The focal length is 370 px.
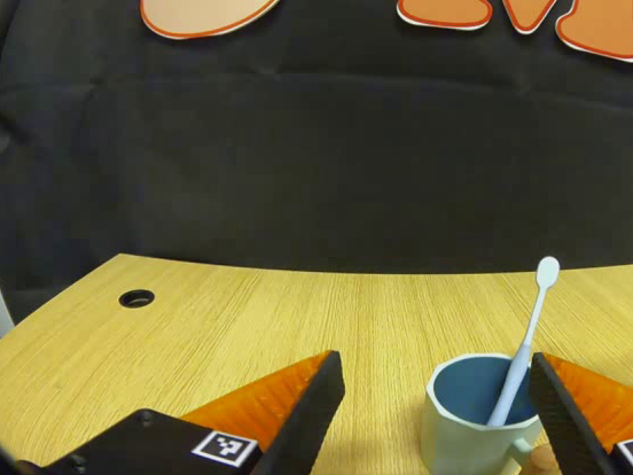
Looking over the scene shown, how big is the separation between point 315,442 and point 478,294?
0.429 meters

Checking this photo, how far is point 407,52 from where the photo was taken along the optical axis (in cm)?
39.5

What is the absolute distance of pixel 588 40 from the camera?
0.332 metres

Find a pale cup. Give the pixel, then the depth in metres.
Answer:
(475, 440), 0.170 metres

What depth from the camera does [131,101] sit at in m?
0.484

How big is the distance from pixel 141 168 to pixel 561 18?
2.189 feet

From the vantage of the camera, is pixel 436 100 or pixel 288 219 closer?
pixel 436 100

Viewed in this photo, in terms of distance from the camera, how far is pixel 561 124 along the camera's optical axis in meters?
0.404

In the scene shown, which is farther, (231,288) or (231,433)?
(231,288)

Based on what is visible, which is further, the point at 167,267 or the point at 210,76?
the point at 167,267

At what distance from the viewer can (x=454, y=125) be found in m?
0.430

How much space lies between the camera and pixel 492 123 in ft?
1.378

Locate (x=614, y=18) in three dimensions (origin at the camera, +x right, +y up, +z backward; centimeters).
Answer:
(39.9, 36.2, -30.4)

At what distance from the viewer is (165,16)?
1.357ft

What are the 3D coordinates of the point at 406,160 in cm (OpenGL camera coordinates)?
(11.6, 11.6, -46.2)

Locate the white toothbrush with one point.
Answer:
[518,370]

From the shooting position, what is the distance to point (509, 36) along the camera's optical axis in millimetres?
360

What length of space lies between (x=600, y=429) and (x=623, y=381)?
0.315 m

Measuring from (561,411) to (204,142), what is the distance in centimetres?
51.8
